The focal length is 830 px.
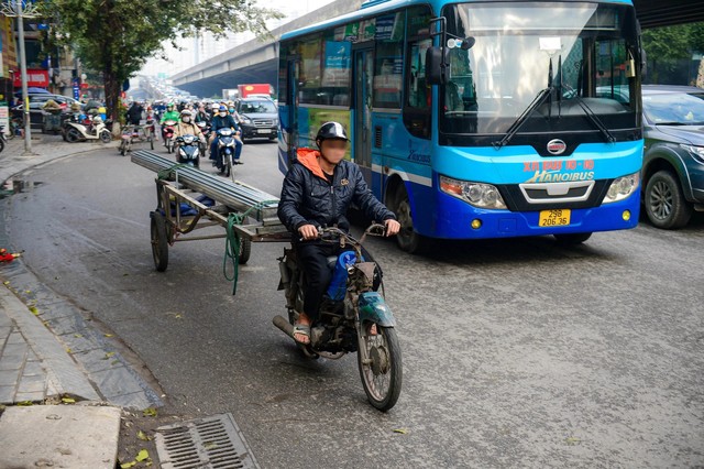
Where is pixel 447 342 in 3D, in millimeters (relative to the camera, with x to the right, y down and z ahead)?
(707, 805, 6145)

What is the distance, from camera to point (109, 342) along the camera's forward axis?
20.6ft

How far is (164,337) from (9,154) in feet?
72.4

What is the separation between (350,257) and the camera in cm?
516

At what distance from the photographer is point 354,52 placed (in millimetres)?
11195

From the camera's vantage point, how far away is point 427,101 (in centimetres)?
886

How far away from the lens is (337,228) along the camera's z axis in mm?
5223

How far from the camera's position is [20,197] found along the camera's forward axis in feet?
50.5

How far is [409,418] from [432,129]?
455 cm

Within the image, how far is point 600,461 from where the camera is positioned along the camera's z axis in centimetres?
413

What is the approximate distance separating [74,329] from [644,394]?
4.30 meters

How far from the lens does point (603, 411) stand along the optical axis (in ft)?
15.7

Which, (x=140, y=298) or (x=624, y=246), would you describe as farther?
(x=624, y=246)

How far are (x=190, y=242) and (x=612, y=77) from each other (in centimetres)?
535

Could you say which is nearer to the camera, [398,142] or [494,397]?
[494,397]

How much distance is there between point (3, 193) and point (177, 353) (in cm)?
1178

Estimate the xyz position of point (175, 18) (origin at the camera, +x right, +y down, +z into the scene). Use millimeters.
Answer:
(-7224, -8845, 33844)

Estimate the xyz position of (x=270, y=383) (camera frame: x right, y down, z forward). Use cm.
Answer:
(-53, 96, 532)

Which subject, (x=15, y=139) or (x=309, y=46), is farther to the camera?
(x=15, y=139)

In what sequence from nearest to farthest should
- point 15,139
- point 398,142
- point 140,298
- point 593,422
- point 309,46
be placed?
point 593,422 → point 140,298 → point 398,142 → point 309,46 → point 15,139

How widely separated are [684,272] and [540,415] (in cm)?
436

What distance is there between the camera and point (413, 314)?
22.7ft

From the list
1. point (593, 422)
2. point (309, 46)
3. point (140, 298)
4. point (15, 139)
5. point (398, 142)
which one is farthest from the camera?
point (15, 139)
